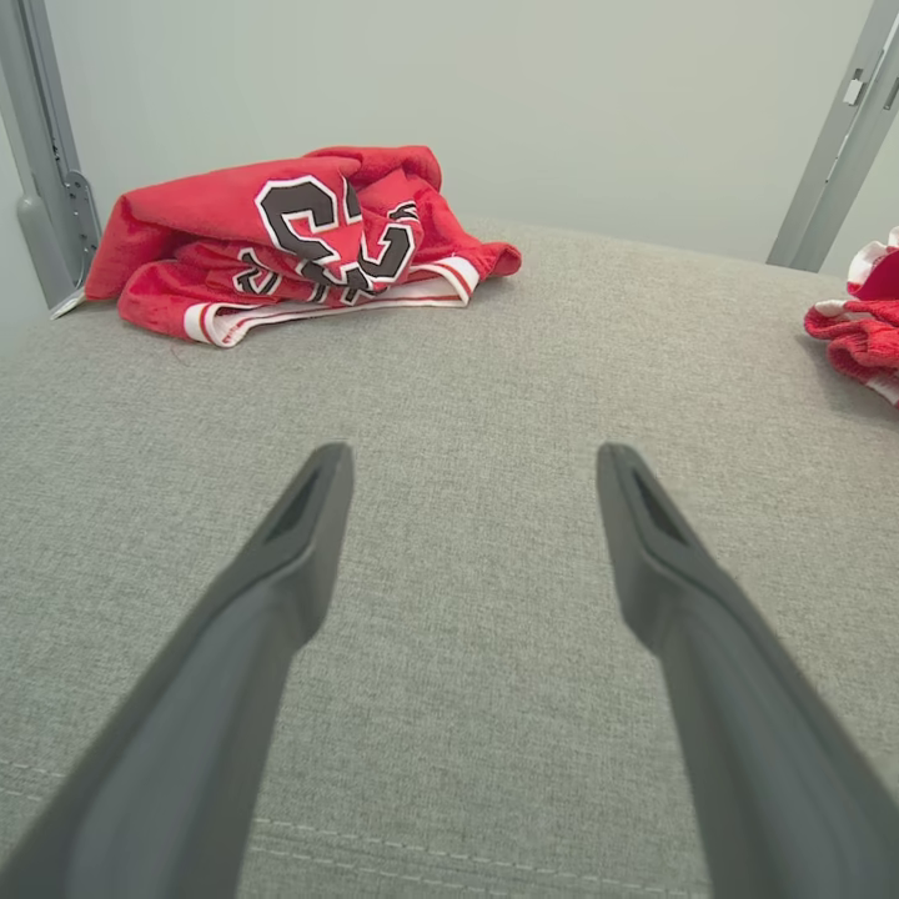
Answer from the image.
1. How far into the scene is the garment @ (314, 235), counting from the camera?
about 32.5 cm
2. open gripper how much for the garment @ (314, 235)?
about 8.3 cm
